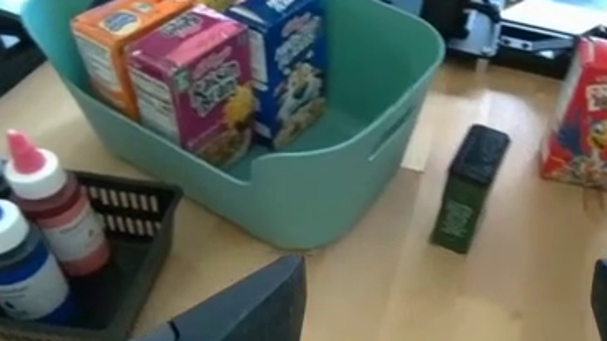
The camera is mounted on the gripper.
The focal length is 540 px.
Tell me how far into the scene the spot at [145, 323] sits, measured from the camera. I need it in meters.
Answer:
0.368 meters
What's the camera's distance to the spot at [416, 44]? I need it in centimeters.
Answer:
40.7 centimeters
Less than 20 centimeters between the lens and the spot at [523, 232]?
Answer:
no
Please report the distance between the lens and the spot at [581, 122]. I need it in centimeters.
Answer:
40.1 centimeters
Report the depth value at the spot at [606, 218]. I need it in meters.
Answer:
0.417 meters
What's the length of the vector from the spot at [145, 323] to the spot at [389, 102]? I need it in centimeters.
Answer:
24.9 centimeters
